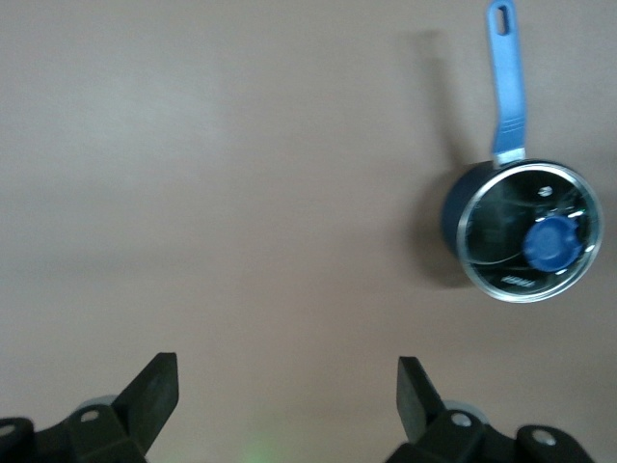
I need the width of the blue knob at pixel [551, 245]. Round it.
That'd be about 0.06 metres.
